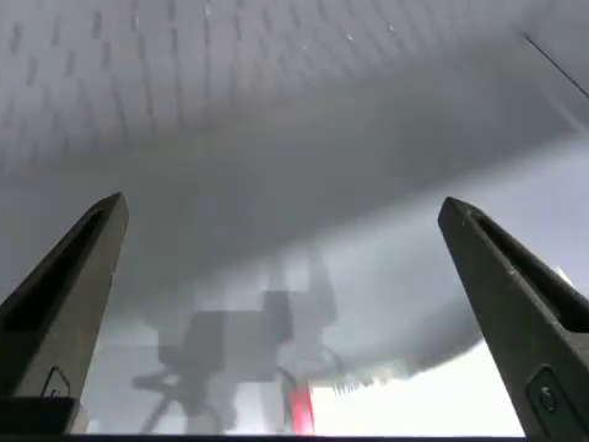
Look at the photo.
Of the surface at (x=173, y=155) and the surface at (x=144, y=290), the lower depth value goes to the surface at (x=144, y=290).
The surface at (x=144, y=290) lies at a distance from the surface at (x=193, y=124) of about 16.7 centimetres.
Along the camera's viewing axis, the surface at (x=458, y=161) is 39.9 centimetres out.
Relative to the camera, the surface at (x=77, y=190) sits at a depth of 32.4 centimetres.
